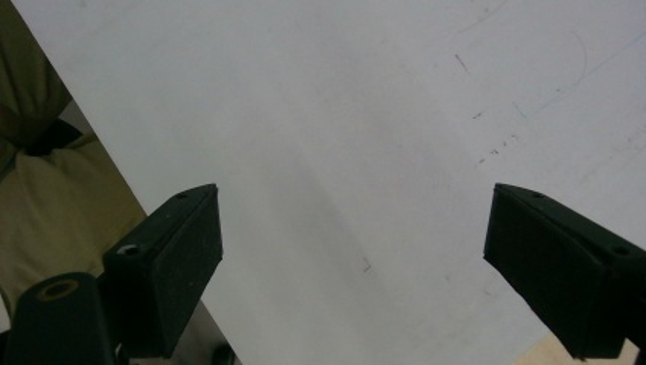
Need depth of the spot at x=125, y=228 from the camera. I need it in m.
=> 0.347 meters
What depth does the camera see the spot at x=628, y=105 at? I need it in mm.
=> 232 millimeters
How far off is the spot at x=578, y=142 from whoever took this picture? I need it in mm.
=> 229 millimeters
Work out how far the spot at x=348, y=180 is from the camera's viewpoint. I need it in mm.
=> 222 millimeters
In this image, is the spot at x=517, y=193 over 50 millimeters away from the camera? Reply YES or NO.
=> YES
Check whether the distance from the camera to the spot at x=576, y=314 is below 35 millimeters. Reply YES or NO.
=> NO
